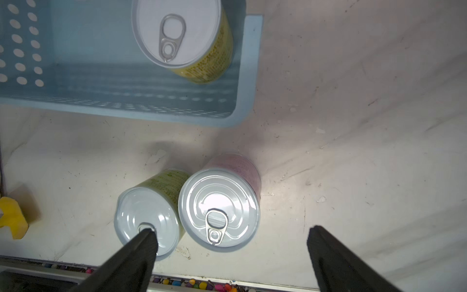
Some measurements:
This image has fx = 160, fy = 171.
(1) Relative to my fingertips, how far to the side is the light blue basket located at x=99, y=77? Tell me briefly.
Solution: Should be 0.178 meters left.
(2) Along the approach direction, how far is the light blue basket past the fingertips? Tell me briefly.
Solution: Around 0.169 meters forward.
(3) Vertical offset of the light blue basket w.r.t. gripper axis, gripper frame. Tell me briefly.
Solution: Estimate: 0.063 meters up.
